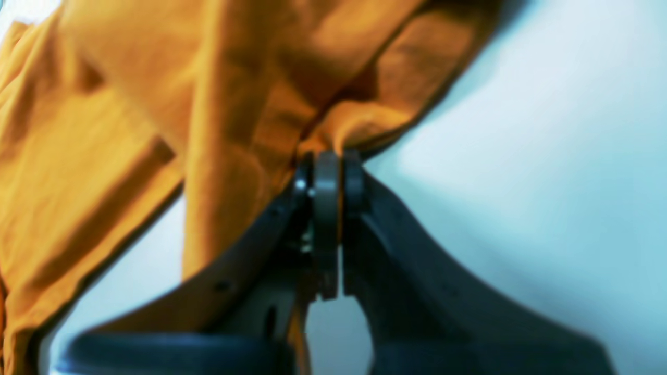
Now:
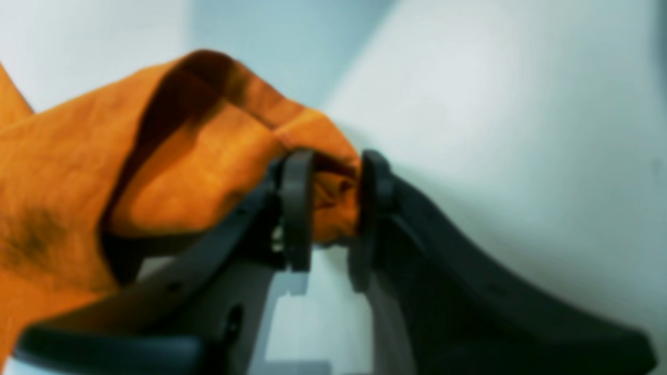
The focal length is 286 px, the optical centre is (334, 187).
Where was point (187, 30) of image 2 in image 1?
out of view
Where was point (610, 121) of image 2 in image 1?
out of view
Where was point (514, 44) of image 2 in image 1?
out of view
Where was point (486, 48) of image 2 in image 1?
out of view
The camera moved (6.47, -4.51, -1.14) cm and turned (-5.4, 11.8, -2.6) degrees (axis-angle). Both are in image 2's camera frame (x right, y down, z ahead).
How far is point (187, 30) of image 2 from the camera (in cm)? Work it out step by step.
In image 1: out of view, so can't triangulate
Depth ≈ 13.9 cm
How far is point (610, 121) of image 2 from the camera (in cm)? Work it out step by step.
In image 1: out of view, so can't triangulate
Depth ≈ 10.6 cm
